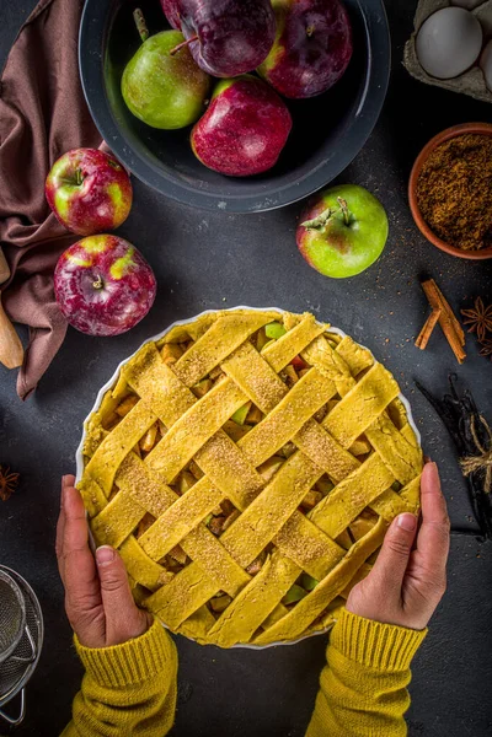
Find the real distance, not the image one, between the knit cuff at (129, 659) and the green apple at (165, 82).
45.1 cm or so.
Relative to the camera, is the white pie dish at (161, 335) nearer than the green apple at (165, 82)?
no
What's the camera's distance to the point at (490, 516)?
Looks like 91.8 cm.
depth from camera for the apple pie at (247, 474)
The apple pie at (247, 474) sits about 81.2 cm away.
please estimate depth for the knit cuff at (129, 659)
Roughly 81.7 cm.
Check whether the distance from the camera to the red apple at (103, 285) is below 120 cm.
yes
